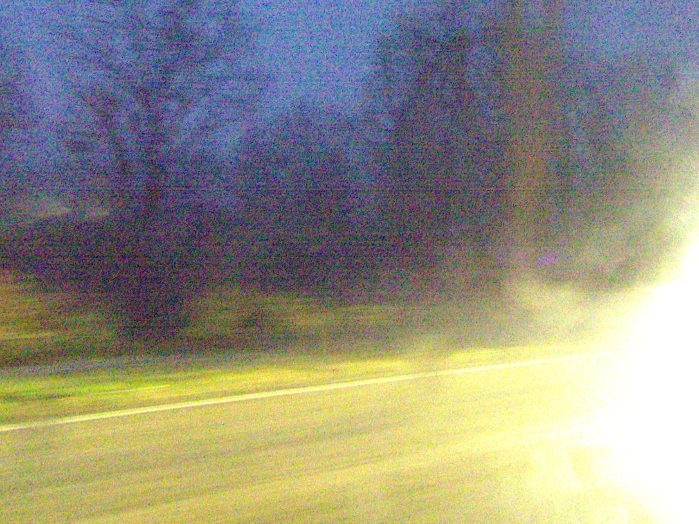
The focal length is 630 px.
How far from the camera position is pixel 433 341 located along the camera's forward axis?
8872mm

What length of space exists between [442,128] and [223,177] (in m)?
20.5

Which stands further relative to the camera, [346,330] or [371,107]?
[371,107]

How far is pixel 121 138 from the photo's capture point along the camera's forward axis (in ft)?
108

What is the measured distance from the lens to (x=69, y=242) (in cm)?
3494

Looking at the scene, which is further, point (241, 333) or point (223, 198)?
point (223, 198)

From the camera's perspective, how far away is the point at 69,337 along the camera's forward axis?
30.9ft

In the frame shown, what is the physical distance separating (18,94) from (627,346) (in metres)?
40.3

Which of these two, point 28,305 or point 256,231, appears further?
point 256,231

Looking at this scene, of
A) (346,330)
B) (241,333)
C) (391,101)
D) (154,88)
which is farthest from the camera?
(391,101)

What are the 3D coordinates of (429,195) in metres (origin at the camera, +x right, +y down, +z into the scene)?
(6.79, -5.48, 53.77)

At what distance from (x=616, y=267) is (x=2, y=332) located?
1973 inches

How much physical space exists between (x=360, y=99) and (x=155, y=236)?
20.8 m

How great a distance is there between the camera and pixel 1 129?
37.1 meters

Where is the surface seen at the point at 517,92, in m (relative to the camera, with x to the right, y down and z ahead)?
(4.05, -3.93, 15.09)

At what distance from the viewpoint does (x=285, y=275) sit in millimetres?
12117

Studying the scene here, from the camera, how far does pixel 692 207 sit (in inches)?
750

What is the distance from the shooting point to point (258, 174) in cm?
4738

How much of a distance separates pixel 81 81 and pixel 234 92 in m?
10.3

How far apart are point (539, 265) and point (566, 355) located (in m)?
7.67

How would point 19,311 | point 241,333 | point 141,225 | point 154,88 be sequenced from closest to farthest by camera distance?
1. point 19,311
2. point 241,333
3. point 154,88
4. point 141,225

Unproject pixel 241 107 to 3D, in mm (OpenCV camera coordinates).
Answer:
(-6149, -8510, 35653)

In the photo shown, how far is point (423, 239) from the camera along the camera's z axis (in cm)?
4535
